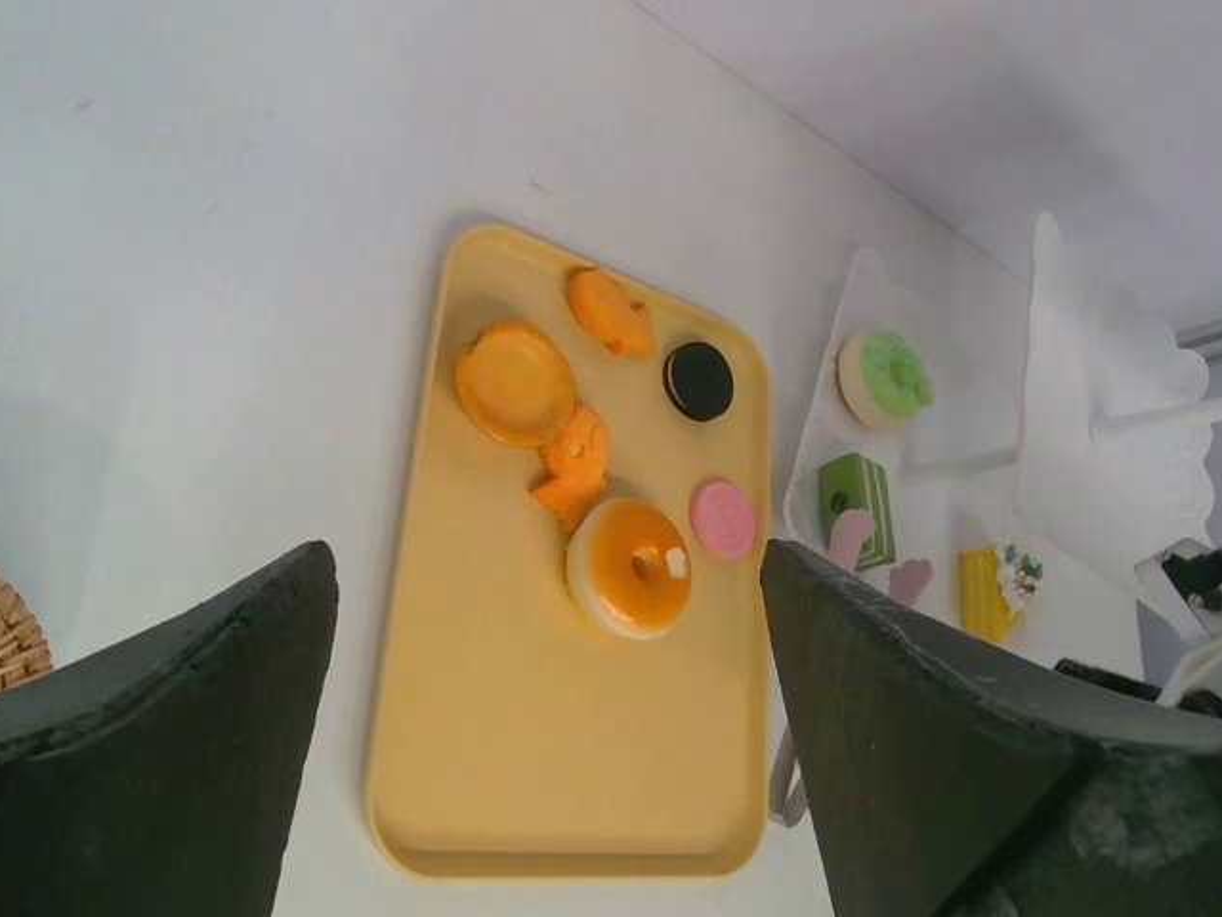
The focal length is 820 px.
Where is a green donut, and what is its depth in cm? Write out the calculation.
Pixel: (894, 371)
Opposite edges: (867, 335), (917, 411)
Size in the image = √((917 - 867)² + (411 - 335)²) = 91 px
Real size ≈ 6.4 cm
Depth = focal length × real size / size in the image = 820 × 6.4 / 91 = 57.7 cm
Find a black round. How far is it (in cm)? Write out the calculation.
Pixel: (697, 371)
Opposite edges: (697, 342), (697, 421)
Size in the image = 421 - 342 = 79 px
Real size ≈ 4.8 cm
Depth = focal length × real size / size in the image = 820 × 4.8 / 79 = 49.8 cm
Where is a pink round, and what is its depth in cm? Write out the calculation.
Pixel: (718, 505)
Opposite edges: (705, 484), (740, 554)
Size in the image = √((740 - 705)² + (554 - 484)²) = 78 px
Real size ≈ 4.5 cm
Depth = focal length × real size / size in the image = 820 × 4.5 / 78 = 47.3 cm
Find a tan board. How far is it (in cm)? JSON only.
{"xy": [568, 755], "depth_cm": 38.5}
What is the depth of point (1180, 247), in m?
0.69
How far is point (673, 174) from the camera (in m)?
0.53
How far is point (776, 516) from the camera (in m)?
0.50
